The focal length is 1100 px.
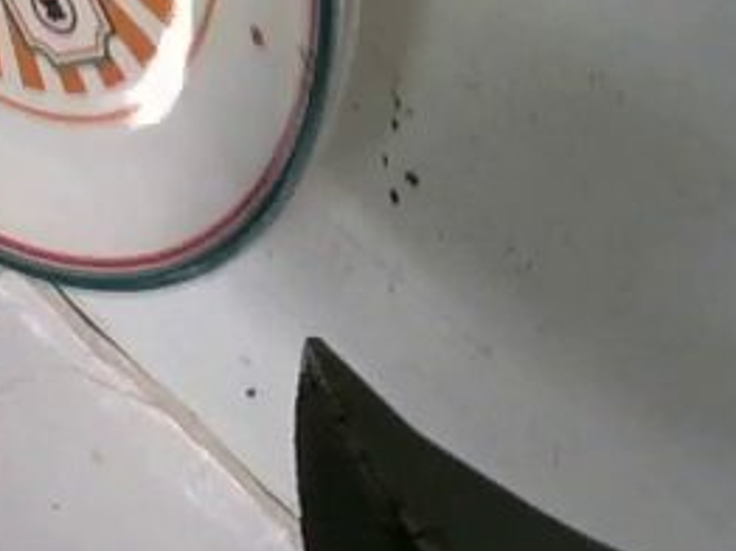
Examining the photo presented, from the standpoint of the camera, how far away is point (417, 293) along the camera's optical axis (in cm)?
21.4

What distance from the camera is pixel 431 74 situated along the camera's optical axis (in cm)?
18.3

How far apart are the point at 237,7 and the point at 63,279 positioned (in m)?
0.088

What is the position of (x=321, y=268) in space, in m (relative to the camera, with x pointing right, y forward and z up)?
(-0.010, 0.224, 0.001)

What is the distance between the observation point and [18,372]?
311mm

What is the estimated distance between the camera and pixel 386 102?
191mm

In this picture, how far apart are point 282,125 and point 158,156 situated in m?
0.036

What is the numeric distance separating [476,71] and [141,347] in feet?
0.437

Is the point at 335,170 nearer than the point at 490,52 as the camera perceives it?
No

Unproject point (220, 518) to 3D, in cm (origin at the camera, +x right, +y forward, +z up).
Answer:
(-4.0, 29.9, -6.6)

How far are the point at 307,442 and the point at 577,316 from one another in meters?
0.081

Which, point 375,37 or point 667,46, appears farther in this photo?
point 375,37

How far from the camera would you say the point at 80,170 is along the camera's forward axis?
226 millimetres

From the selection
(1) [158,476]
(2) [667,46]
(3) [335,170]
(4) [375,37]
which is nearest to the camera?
(2) [667,46]

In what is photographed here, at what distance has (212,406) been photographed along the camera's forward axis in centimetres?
27.6

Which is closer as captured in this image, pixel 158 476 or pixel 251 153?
pixel 251 153

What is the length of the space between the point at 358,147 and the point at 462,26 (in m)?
0.034

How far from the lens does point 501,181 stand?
18.9 cm

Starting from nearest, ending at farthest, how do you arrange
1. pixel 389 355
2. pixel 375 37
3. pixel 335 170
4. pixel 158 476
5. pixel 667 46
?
pixel 667 46, pixel 375 37, pixel 335 170, pixel 389 355, pixel 158 476

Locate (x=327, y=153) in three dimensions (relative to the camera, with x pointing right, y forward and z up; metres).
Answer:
(-0.008, 0.204, 0.023)

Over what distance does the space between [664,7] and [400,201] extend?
0.202ft

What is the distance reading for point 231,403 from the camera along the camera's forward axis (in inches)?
10.63

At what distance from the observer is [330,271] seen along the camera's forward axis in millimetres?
223
